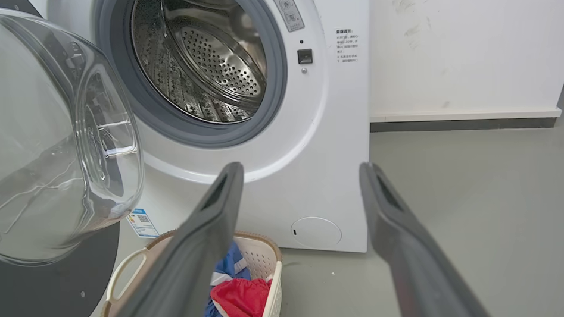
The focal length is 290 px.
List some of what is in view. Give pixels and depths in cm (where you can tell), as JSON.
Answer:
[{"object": "door", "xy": [7, 311]}, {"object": "basket", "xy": [271, 253], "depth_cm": 60.2}]

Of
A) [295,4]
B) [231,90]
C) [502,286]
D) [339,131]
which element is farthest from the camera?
[231,90]

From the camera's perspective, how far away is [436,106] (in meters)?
1.041

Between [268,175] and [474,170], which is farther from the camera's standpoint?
[474,170]

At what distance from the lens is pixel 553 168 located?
0.835m

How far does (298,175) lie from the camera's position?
1.883 ft

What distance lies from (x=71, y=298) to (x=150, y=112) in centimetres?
36.1

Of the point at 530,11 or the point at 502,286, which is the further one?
the point at 530,11

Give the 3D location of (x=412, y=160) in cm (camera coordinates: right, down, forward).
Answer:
(43.8, 0.6, 97.9)

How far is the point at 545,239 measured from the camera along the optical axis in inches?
25.83

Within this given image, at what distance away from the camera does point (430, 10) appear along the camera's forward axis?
86.9cm

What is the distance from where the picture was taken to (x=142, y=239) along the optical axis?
2.831 ft

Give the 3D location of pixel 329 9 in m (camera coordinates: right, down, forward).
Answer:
(0.062, -0.201, 0.392)

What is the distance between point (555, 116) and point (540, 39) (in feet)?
0.965

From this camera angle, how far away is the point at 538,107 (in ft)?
3.185

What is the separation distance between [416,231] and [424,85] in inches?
42.02

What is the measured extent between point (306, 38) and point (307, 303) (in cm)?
53.2

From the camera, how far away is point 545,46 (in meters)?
0.860
